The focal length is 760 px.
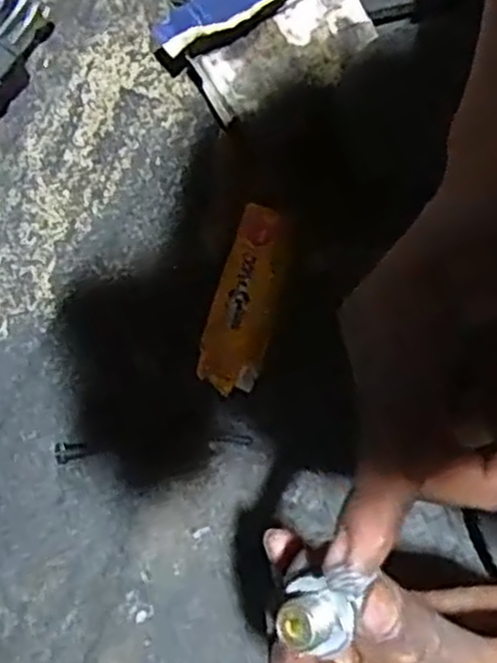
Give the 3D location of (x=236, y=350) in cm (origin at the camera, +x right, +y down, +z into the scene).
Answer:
(-0.8, 1.0, 45.3)

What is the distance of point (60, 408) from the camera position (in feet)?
1.388

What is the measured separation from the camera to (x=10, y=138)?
1.400 ft

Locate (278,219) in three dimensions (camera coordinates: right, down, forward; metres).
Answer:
(0.017, -0.070, 0.471)

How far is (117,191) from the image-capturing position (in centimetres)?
44.1

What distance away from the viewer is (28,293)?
0.415 m

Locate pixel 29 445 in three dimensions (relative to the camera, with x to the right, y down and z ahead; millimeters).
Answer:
(-121, 62, 414)

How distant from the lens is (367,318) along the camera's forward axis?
0.253 meters

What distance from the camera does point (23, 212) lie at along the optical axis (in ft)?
1.375

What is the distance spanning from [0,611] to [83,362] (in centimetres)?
13.6

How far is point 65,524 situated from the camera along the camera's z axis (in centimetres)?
41.9

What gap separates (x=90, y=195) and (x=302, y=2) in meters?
0.198

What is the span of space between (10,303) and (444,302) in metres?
0.253

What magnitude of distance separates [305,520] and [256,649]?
0.073 metres

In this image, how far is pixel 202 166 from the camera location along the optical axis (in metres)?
0.464

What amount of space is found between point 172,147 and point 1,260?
4.97 inches

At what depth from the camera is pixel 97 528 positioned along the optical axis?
42.6 cm
